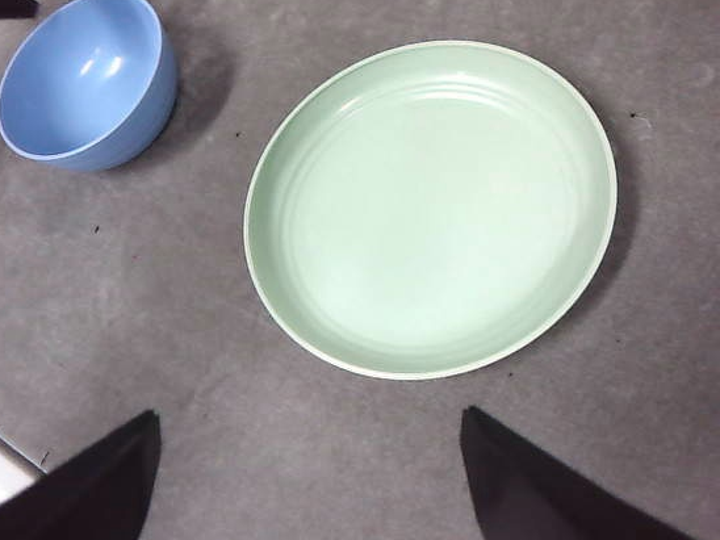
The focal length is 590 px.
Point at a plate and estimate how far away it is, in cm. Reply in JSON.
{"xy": [432, 209], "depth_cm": 34.4}
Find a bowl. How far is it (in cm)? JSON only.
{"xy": [83, 79], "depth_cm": 46.1}
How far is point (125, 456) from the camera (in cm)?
10.2
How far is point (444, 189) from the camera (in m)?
0.346
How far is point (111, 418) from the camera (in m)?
0.374
